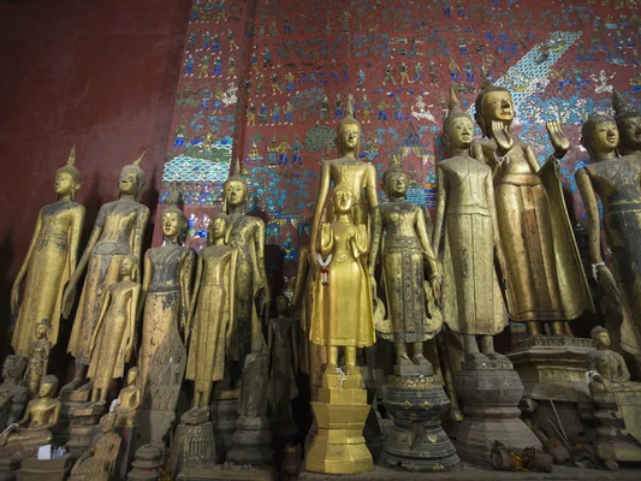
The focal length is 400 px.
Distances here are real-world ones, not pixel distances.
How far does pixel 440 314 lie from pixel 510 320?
1384 mm

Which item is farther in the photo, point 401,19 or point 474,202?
point 401,19

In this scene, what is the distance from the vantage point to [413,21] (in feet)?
21.5

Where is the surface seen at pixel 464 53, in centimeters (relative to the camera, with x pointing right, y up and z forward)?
(225, 291, 626)

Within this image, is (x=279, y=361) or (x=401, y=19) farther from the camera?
(x=401, y=19)

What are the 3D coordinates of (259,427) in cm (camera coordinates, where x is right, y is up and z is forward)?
(-53, -162, 348)

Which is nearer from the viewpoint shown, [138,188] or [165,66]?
[138,188]

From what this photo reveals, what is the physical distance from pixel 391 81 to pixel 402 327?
4.23 meters

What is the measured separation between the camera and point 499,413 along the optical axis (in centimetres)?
321

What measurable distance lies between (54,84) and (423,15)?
6.23m

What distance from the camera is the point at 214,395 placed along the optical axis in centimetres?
405

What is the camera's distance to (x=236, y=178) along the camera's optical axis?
4.86 meters

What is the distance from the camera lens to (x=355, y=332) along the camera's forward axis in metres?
3.09

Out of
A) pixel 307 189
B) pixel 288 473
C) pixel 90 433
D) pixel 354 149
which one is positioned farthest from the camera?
pixel 307 189

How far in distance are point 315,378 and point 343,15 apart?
5.92 metres

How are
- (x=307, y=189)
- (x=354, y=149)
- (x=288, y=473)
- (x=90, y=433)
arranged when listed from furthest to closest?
1. (x=307, y=189)
2. (x=354, y=149)
3. (x=90, y=433)
4. (x=288, y=473)

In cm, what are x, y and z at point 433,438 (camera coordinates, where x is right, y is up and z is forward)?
(83, -144, 293)

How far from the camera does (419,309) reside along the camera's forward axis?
357cm

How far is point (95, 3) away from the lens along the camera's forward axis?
7194mm

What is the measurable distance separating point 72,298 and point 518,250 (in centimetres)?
506

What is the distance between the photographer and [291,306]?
4231 mm

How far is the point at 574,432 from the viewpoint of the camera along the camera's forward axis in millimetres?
3319

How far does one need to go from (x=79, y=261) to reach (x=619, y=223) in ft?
19.5
